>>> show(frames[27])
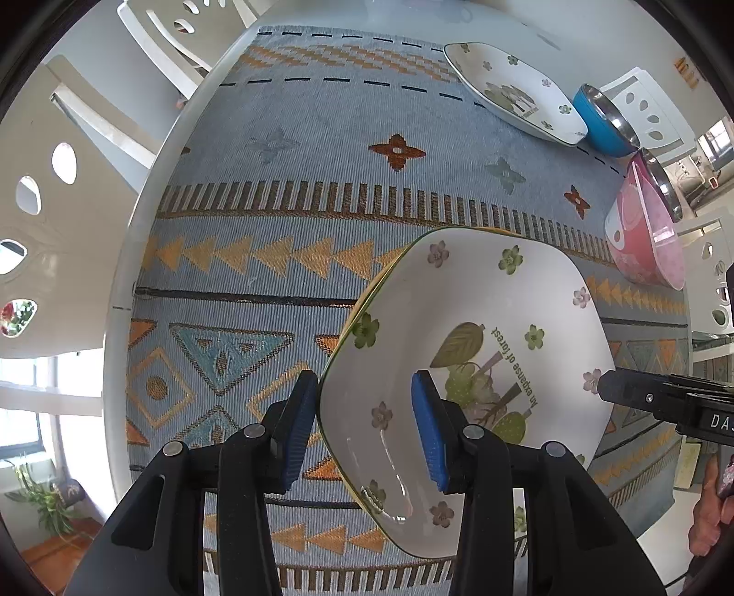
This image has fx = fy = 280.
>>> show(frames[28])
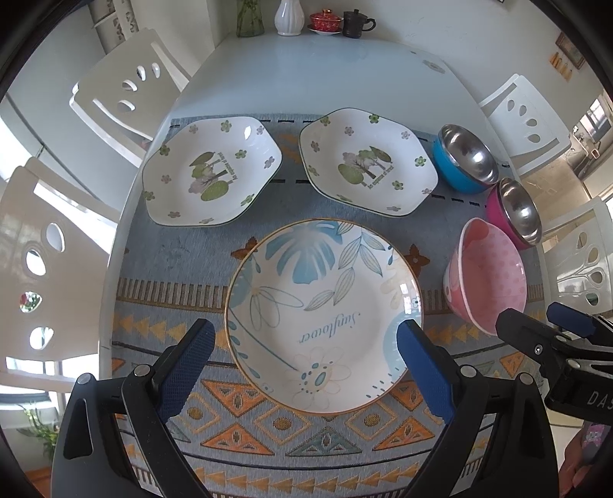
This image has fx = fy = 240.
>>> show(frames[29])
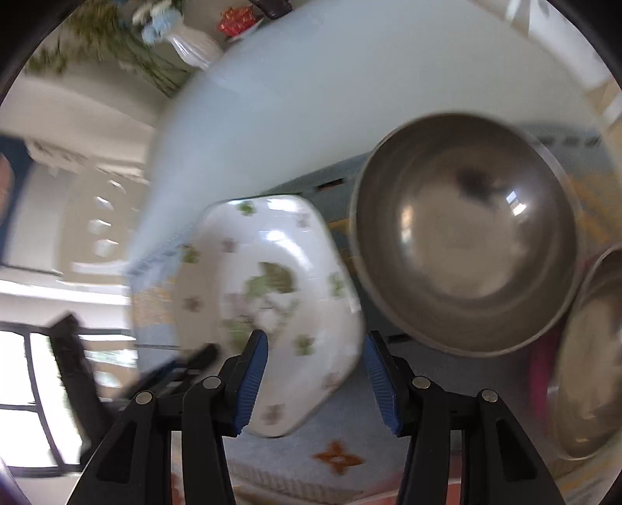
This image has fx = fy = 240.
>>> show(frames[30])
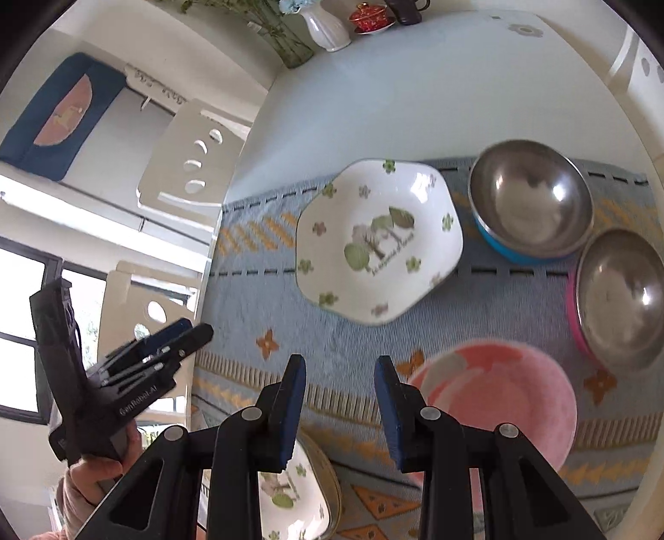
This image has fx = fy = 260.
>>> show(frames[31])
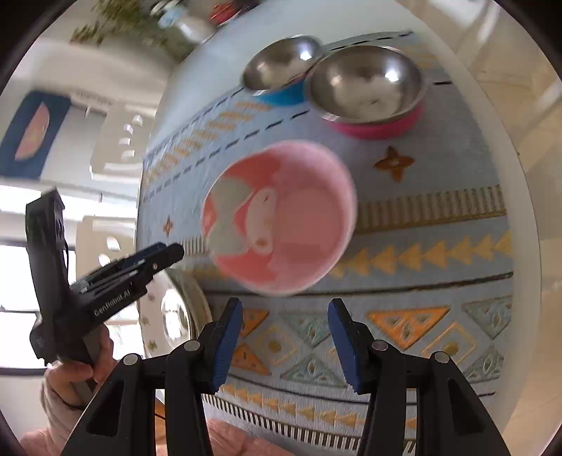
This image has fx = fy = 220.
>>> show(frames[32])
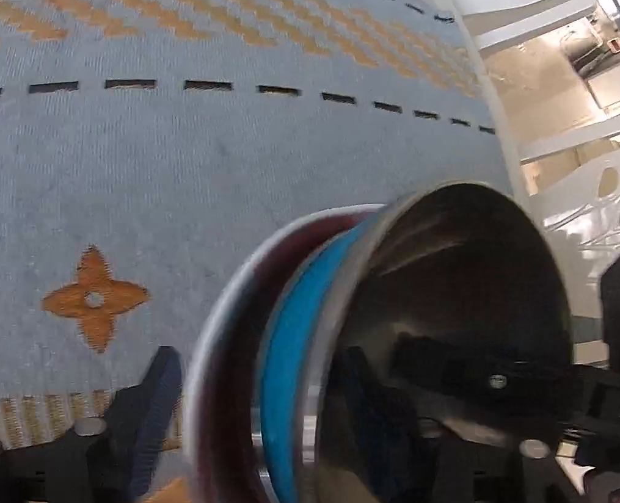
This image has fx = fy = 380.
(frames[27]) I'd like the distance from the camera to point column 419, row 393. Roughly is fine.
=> 10 cm.
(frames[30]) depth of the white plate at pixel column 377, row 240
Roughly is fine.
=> 29 cm.
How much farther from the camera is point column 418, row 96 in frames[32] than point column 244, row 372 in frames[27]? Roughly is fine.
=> 10 cm.
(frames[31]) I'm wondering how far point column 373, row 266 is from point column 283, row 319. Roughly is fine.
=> 12 cm.
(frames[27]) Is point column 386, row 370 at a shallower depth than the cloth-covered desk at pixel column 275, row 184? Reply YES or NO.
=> YES.
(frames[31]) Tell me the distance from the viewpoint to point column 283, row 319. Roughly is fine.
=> 24 cm.
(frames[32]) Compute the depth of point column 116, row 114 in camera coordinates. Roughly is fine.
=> 15 cm.
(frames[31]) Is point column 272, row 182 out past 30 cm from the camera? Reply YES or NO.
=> NO.
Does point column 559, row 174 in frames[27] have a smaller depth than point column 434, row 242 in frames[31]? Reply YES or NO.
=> NO.
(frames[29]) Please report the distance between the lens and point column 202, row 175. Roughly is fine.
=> 27 cm.
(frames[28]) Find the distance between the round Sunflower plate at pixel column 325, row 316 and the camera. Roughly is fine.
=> 24 cm.
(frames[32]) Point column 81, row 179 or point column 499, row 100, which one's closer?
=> Point column 81, row 179.
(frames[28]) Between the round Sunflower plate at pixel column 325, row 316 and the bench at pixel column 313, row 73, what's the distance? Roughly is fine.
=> 55 cm.
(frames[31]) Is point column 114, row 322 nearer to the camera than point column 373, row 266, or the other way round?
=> Point column 373, row 266.
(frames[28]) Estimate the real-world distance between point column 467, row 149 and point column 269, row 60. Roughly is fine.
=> 54 cm.
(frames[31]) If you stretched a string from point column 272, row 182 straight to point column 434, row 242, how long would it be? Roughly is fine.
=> 18 cm.
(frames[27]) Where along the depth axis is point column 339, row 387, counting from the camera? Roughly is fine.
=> 11 cm.
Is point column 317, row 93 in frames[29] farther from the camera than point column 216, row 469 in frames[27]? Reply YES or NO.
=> YES.
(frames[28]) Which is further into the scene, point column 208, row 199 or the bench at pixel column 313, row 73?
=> The bench at pixel column 313, row 73.
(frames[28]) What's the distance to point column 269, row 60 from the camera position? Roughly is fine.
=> 47 cm.
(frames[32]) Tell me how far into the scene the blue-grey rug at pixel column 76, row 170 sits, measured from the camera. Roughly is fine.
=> 13 cm.
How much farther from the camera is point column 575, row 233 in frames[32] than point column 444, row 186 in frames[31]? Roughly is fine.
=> 33 cm.
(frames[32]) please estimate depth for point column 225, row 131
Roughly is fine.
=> 17 cm.
